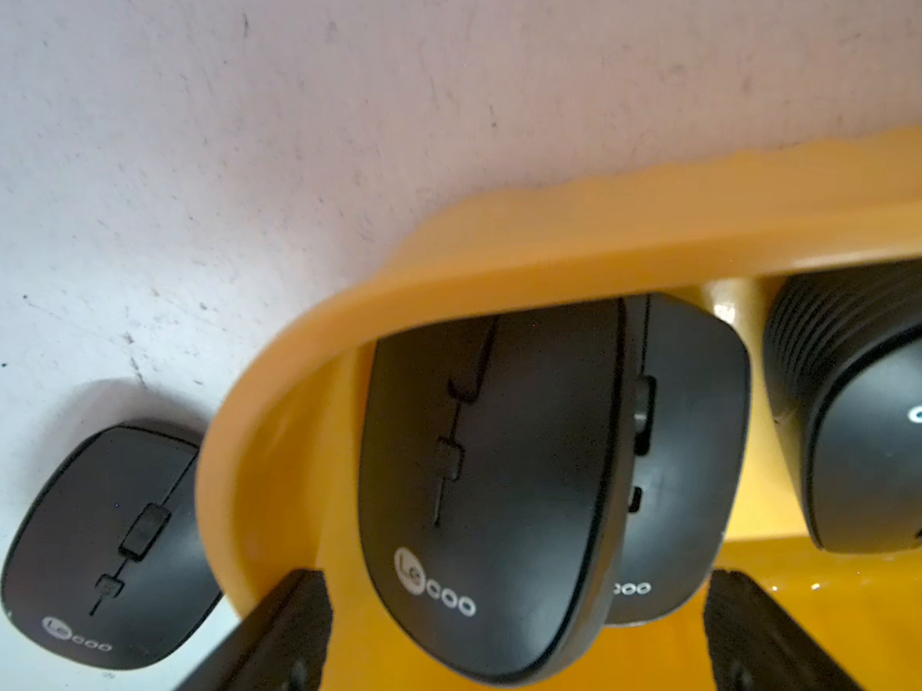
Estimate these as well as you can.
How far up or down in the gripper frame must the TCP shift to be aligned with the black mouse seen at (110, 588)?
You'd move 1.9 in down.

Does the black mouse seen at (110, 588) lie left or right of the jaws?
I'm going with left.

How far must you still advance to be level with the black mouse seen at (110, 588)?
About 1.5 in.

